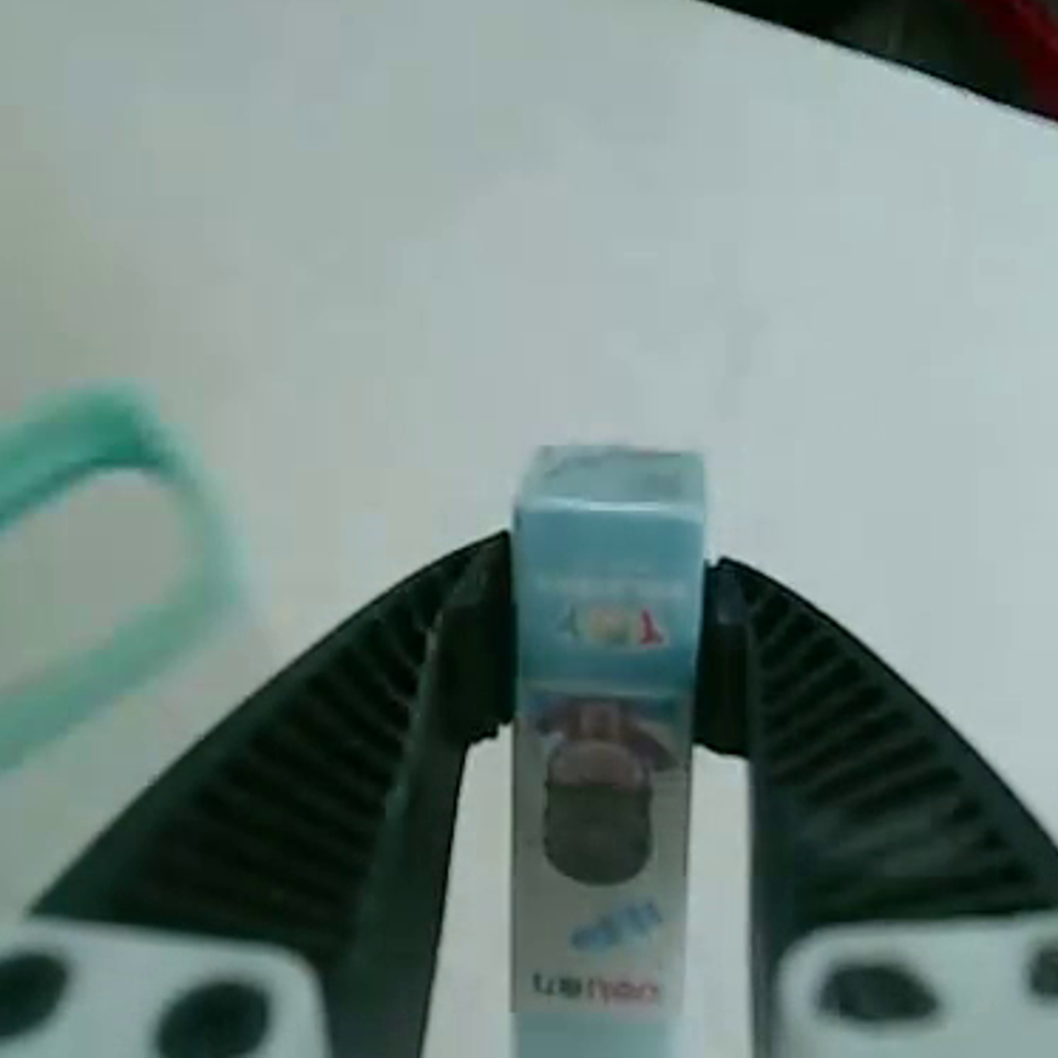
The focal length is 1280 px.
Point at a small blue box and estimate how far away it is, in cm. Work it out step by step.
Location: (608, 676)
Edges: (511, 751), (690, 751)
Size in pixels = 690 − 511 = 179 px
Actual size ≈ 1.9 cm
Distance = focal length × actual size / size in pixels = 1280 × 1.9 / 179 = 13.6 cm
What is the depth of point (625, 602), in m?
0.13
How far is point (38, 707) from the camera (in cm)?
31.6
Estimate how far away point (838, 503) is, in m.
0.37
